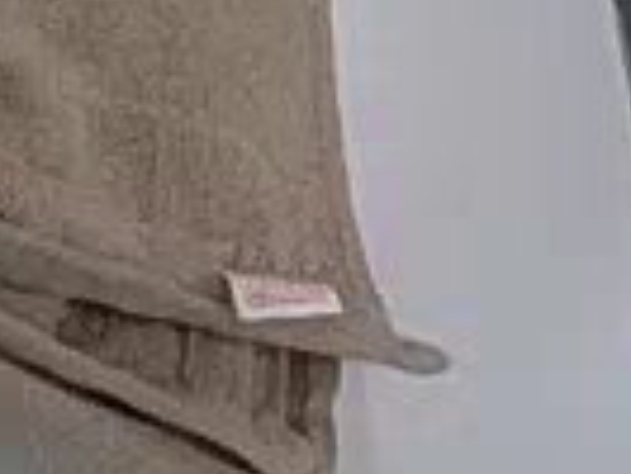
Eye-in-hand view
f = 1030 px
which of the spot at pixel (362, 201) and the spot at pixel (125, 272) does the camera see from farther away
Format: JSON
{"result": "spot at pixel (362, 201)"}
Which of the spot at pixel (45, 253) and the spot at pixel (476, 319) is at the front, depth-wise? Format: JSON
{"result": "spot at pixel (45, 253)"}
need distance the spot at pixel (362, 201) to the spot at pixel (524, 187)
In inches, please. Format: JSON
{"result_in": 3.4}
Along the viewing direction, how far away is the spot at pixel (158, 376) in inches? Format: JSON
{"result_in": 9.0}
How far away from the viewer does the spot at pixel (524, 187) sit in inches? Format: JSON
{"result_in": 15.0}
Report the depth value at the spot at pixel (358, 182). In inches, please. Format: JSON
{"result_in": 12.6}
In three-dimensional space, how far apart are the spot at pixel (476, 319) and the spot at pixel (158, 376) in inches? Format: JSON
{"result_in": 5.4}
